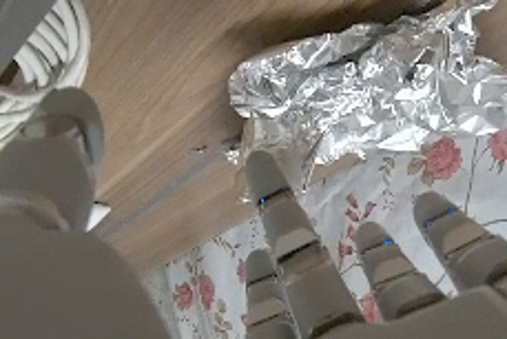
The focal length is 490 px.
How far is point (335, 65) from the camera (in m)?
0.339
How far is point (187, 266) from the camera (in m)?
0.979
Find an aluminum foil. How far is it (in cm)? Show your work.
Pixel: (384, 78)
Edge pixels: (244, 126), (490, 60)
Span in the image = √((490 - 244)² + (126 - 60)²) = 255 px
Real span ≈ 17.0 cm
Distance from the camera = focal length × real span / span in the image = 490 × 17.0 / 255 = 32.7 cm
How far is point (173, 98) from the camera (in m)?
0.354
